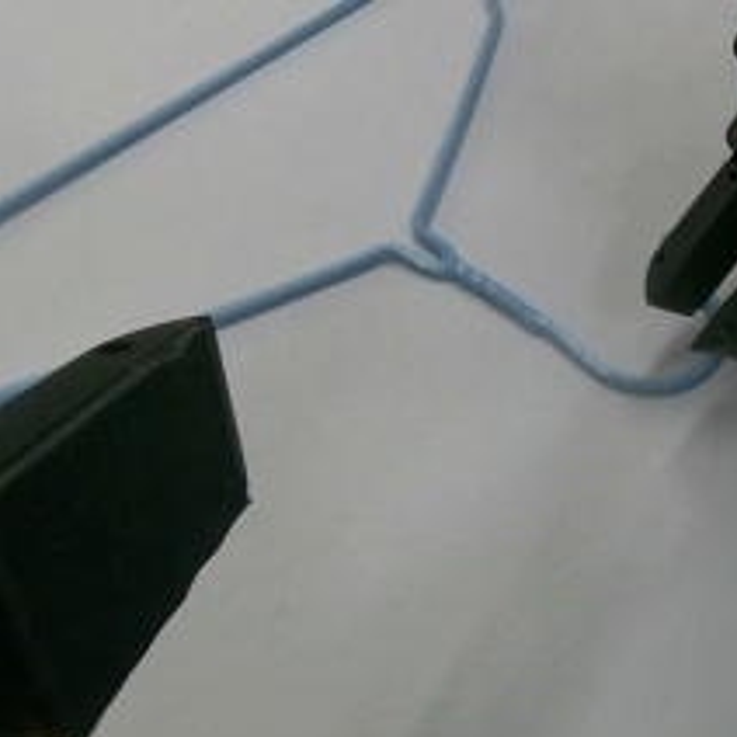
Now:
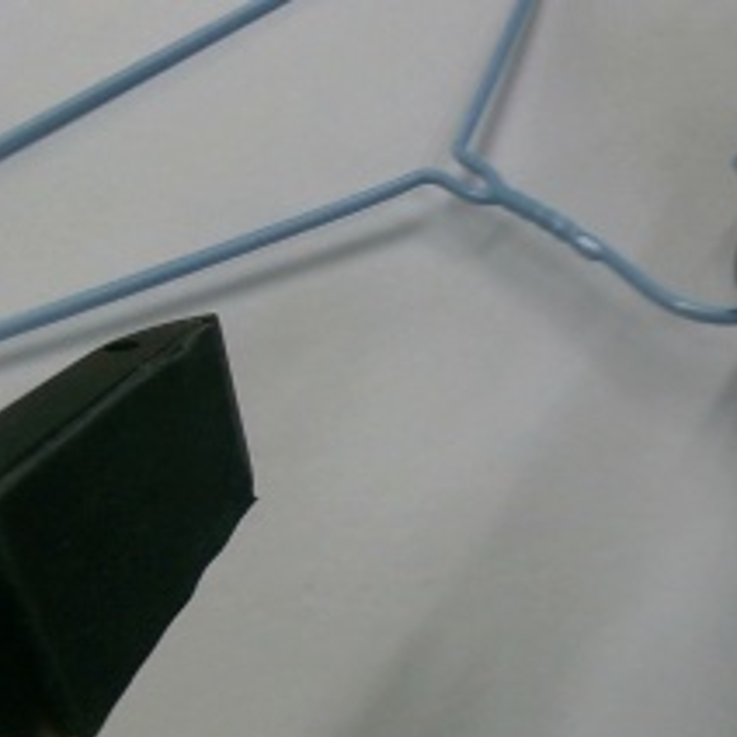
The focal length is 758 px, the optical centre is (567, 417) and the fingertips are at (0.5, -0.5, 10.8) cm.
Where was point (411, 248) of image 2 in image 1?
[376, 323]
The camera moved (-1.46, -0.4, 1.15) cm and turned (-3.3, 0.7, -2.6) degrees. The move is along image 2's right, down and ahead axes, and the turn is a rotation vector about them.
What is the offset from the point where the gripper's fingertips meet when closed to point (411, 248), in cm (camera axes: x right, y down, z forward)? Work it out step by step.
In image 1: (376, 323)
Lens distortion: small
Without the rotation = (376, 323) rotated by (3.3, -0.7, 2.6) degrees = (370, 269)
Disparity in x = 370 - 411 = -41 px
Pixels from centre = 370 - 567 = -197 px
Depth = (focal length × move right - pixels from centre × move ahead) / disparity = (758 × (-1.46) - (-197) × 1.15) / (-41) = (-1106.68 - (-226.55)) / (-41) = -880.13 / (-41) = 21.5 cm
Right of the camera = (x - centre x) × depth / focal length = (411 - 567) × 21.5 / 758 = -4.4 cm
Down from the camera = (y - centre y) × depth / focal length = (248 - 417) × 21.5 / 758 = -4.8 cm
From the fingertips = (right, down, depth) - fingertips = (-4.4, -4.8, 21.5) - (0.5, -0.5, 10.8) = (-4.9, -4.3, 10.7) cm
Between the fingers? no
